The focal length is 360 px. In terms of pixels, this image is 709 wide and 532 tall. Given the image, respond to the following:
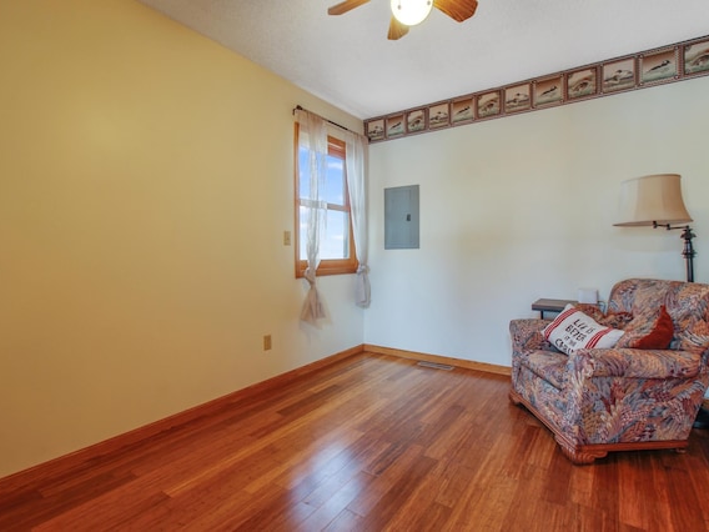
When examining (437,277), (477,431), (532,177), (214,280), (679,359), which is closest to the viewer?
(679,359)

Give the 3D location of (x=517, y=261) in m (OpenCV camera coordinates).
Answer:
(1.46, -0.04, 3.18)

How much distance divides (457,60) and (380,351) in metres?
2.88

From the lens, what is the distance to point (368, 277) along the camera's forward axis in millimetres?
4063

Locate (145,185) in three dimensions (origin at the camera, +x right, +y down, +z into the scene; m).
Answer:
(-1.26, -0.49, 2.24)

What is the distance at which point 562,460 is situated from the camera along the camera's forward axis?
1849 millimetres

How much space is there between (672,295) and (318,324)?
2665mm

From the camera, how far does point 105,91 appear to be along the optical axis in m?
2.07

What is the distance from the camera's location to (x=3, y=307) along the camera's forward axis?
1761 millimetres

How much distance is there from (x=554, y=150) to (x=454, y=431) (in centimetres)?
240

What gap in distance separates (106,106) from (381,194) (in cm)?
256

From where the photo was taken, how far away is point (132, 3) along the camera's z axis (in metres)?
2.18

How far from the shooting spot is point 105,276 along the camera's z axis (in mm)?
2080

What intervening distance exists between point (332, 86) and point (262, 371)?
2.52m

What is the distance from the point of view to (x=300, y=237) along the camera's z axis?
326cm

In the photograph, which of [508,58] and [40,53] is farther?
[508,58]

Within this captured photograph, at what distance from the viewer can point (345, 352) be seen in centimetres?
382

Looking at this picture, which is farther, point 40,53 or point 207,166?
point 207,166

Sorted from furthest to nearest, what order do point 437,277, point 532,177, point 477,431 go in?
point 437,277 → point 532,177 → point 477,431

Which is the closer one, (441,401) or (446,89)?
(441,401)

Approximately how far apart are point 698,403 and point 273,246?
287 cm

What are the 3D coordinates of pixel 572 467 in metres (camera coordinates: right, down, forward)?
(1.11, 1.02, 1.78)

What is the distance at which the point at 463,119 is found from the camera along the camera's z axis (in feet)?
11.2
